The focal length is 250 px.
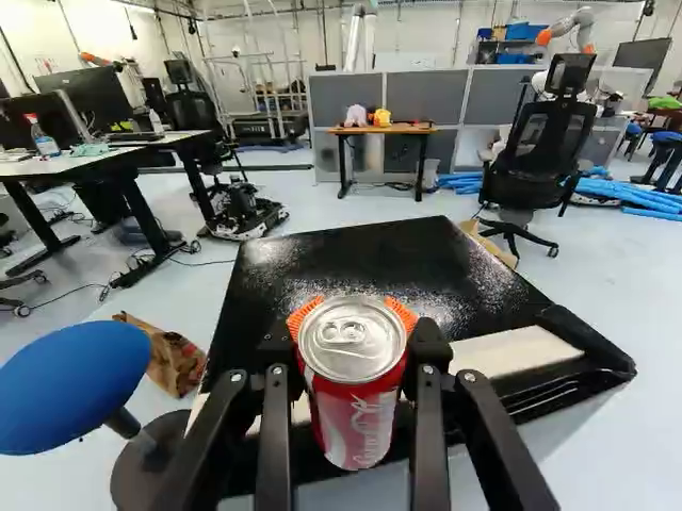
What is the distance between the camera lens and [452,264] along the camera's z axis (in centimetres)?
44.1

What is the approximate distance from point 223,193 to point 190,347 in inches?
86.51

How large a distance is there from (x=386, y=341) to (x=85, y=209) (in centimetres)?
435.6

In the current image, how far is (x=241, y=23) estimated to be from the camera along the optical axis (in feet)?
18.985

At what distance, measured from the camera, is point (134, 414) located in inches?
39.37

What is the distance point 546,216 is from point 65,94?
3.696 meters

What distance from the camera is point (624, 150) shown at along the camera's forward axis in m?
4.387

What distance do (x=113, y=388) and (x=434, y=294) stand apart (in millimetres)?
640

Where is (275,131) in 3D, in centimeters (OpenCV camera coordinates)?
(-151.4, -269.2, 505.2)

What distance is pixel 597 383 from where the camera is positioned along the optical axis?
0.276m

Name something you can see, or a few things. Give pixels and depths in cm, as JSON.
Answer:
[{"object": "can", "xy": [356, 382], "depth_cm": 11.3}, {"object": "blue stool", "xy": [71, 384], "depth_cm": 47.6}]

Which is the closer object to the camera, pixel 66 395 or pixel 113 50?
pixel 66 395

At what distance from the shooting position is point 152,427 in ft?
2.864

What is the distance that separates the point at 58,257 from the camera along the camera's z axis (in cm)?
207.6

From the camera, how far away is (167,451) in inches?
32.08

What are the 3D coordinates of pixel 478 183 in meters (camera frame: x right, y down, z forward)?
(1.397, -0.915, 2.798)

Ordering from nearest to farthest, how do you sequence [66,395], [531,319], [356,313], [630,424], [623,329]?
[356,313] → [531,319] → [66,395] → [630,424] → [623,329]

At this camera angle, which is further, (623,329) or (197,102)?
(197,102)
